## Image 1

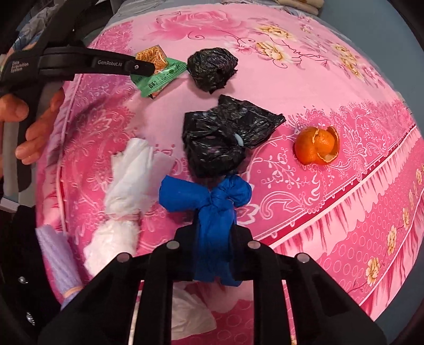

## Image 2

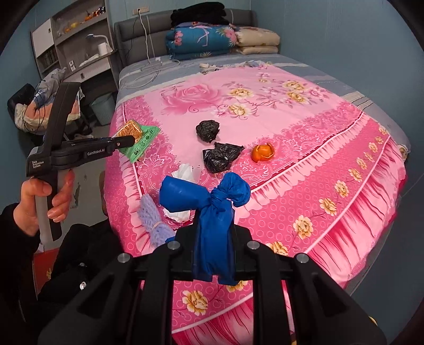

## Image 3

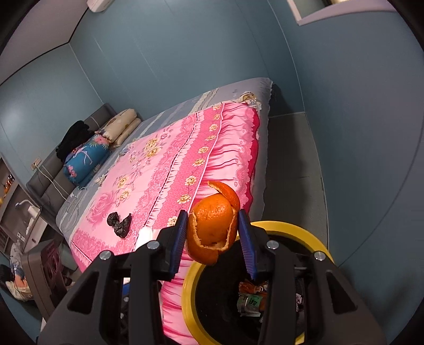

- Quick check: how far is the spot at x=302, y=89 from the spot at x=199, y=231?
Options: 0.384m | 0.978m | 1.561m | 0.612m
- 1.561m
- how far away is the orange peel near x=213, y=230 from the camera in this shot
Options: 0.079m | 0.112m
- 0.112m
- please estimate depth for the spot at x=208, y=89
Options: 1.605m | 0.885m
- 1.605m
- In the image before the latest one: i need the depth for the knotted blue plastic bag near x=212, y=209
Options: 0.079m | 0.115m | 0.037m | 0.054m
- 0.115m
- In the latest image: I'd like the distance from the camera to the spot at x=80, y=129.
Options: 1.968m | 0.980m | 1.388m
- 1.388m
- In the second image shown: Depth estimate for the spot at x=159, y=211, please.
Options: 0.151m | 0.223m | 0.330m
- 0.330m
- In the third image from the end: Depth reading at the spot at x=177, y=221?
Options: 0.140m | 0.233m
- 0.140m
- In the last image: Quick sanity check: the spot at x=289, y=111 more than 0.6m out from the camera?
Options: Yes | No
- Yes
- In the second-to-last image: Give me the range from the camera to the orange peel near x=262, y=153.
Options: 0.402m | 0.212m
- 0.402m
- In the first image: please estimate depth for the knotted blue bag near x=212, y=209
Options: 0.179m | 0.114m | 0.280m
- 0.114m
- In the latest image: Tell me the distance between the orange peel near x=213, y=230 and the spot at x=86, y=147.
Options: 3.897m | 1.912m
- 1.912m
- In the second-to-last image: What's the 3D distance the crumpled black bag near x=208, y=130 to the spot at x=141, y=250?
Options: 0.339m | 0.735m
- 0.339m
